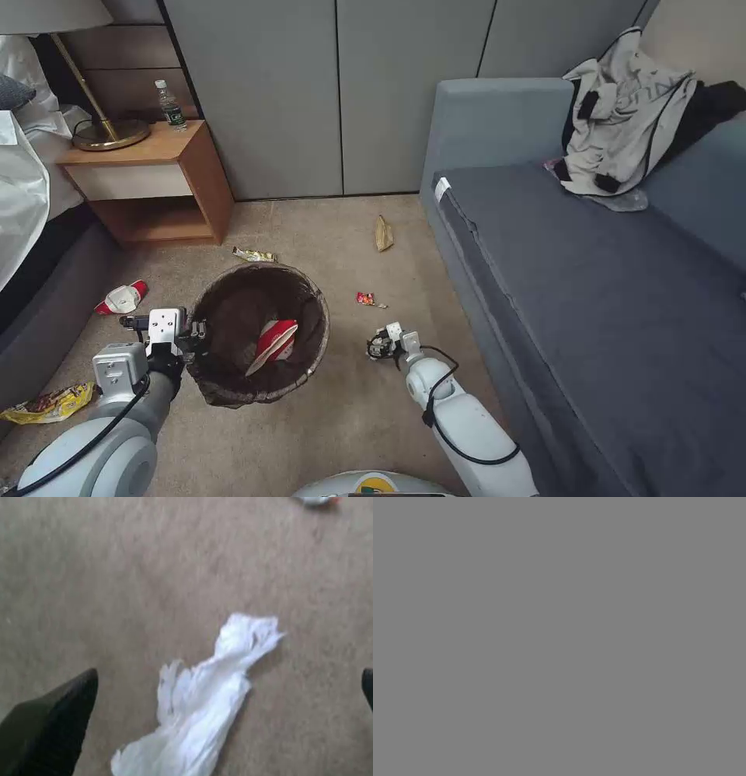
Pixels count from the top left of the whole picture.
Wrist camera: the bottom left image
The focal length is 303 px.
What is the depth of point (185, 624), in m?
0.201
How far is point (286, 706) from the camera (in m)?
0.183
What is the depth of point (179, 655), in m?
0.194
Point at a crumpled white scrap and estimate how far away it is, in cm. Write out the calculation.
Pixel: (190, 731)
Opposite edges: (157, 700), (226, 737)
Size in the image = sqrt((226 - 157)^2 + (737 - 700)^2) = 78 px
Actual size: about 4.3 cm
Distance from the camera = focal length * actual size / size in the image = 303 * 4.3 / 78 = 16.7 cm
